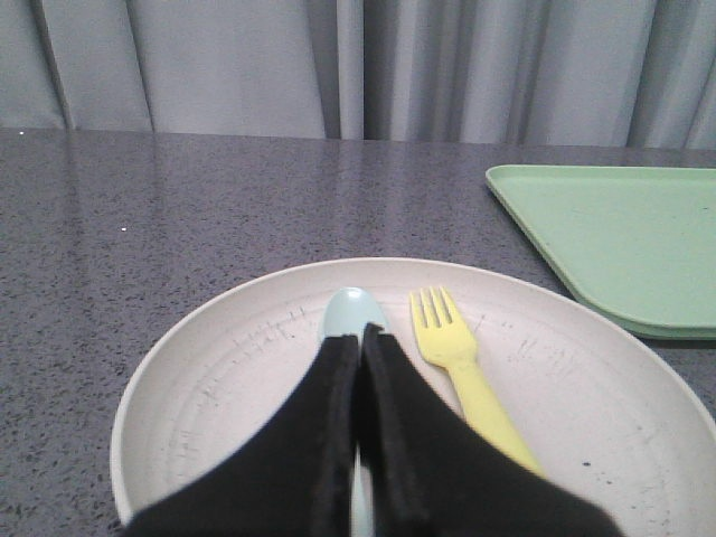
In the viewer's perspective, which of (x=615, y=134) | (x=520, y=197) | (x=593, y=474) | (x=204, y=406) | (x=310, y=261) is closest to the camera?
(x=593, y=474)

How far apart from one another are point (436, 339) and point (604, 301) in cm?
11.5

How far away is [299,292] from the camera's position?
0.898 ft

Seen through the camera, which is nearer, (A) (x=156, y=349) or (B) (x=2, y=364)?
(A) (x=156, y=349)

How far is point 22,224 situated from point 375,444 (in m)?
0.375

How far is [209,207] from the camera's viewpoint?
42.1 centimetres

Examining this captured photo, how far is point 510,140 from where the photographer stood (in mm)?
665

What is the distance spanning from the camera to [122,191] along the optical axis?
1.459 ft

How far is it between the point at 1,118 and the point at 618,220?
0.632 metres

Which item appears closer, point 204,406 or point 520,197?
point 204,406

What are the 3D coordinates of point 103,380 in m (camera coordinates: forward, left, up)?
(0.235, 0.109, -0.058)

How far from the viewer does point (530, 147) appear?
0.628m

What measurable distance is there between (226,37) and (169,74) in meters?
0.075

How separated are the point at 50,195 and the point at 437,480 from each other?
448 millimetres

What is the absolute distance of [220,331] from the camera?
24.5 cm

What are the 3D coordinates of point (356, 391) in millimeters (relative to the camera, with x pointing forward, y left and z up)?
(103, 0, -28)

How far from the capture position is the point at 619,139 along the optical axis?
0.646 meters

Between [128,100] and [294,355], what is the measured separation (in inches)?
18.24

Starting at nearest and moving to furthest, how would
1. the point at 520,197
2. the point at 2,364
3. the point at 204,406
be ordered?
the point at 204,406, the point at 2,364, the point at 520,197

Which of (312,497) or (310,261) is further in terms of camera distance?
(310,261)

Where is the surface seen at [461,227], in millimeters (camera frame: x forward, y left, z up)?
(401, -75, 12)

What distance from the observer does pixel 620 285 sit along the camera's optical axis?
1.060ft

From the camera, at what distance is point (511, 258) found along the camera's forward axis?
1.162 ft
